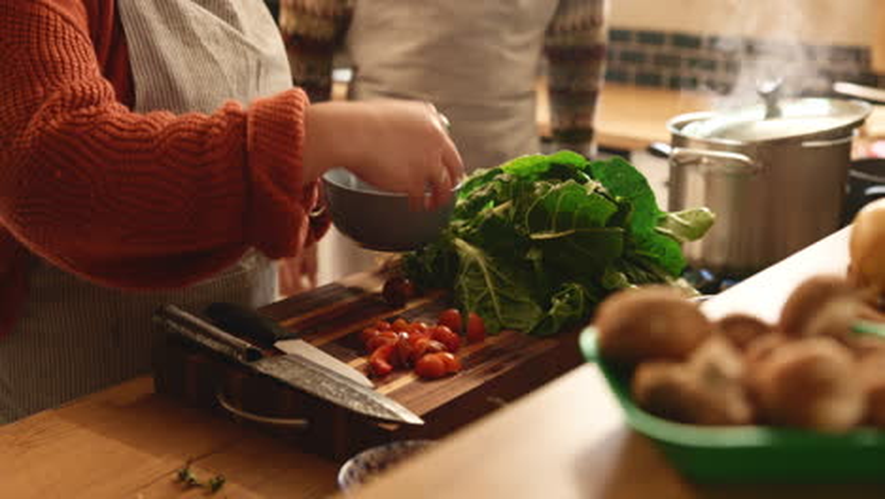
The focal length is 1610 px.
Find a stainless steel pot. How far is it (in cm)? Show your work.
Position in the image: (763, 178)
Opposite edges: (685, 246), (870, 108)
Size in the image = √((870 − 685)² + (246 − 108)²) = 231 px
Actual size ≈ 29.3 cm
Distance from the camera = focal length × actual size ÷ size in the image = 1610 × 29.3 ÷ 231 = 204.2 cm
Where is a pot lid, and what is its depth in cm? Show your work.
Position in the image: (781, 120)
Opposite edges: (681, 131), (870, 110)
Size in the image = √((870 − 681)² + (131 − 110)²) = 190 px
Actual size ≈ 24.7 cm
Distance from the camera = focal length × actual size ÷ size in the image = 1610 × 24.7 ÷ 190 = 209.3 cm
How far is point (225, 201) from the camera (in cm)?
154.8
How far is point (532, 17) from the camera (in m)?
2.76
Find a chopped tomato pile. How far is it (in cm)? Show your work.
Position in the image: (420, 344)
Opposite edges: (369, 352), (485, 333)
Size in the image = √((485 − 369)² + (352 − 333)²) = 118 px
Actual size ≈ 12.4 cm
Distance from the camera = focal length × actual size ÷ size in the image = 1610 × 12.4 ÷ 118 = 169.2 cm
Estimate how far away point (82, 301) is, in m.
1.85
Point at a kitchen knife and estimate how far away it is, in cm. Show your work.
Position in the image: (288, 369)
Opposite edges: (154, 314), (422, 424)
Size in the image = √((422 − 154)² + (424 − 314)²) = 290 px
Actual size ≈ 29.1 cm
Distance from the camera = focal length × actual size ÷ size in the image = 1610 × 29.1 ÷ 290 = 161.6 cm
